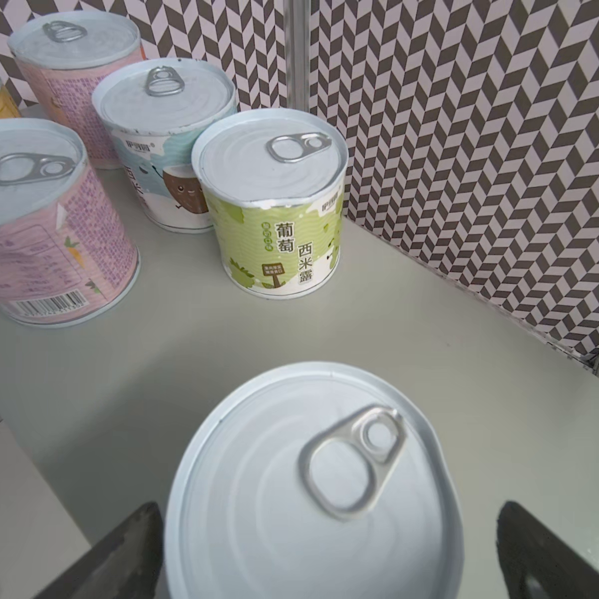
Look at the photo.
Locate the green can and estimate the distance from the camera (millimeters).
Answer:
<276, 206>, 149 millimetres
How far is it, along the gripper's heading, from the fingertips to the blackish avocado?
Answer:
I don't see the blackish avocado anywhere in the frame.
